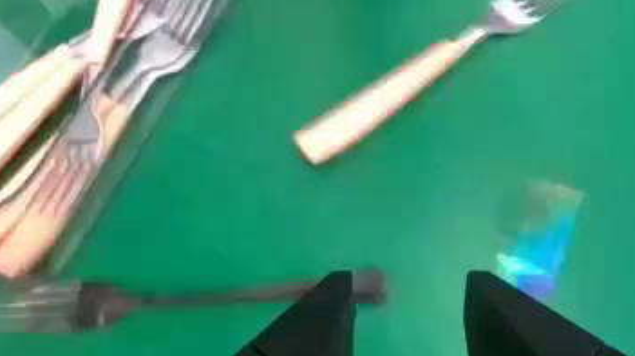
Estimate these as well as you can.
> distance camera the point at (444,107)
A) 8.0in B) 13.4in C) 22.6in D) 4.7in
B) 13.4in
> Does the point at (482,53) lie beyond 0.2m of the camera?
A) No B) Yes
B) Yes
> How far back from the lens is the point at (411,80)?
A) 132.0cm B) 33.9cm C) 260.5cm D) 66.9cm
B) 33.9cm
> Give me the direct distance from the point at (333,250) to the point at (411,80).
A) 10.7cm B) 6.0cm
A) 10.7cm
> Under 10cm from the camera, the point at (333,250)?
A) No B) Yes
A) No
